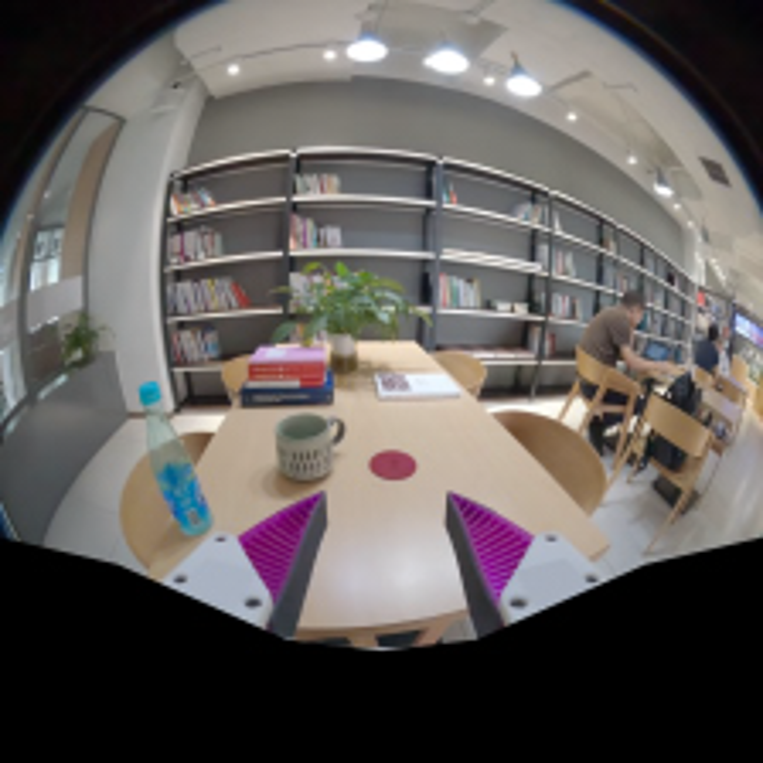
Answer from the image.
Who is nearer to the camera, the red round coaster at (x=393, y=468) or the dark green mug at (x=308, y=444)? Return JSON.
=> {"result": "dark green mug"}
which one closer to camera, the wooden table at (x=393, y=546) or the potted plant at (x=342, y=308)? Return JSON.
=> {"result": "wooden table"}
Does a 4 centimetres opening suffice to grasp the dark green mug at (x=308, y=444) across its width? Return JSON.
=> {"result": false}
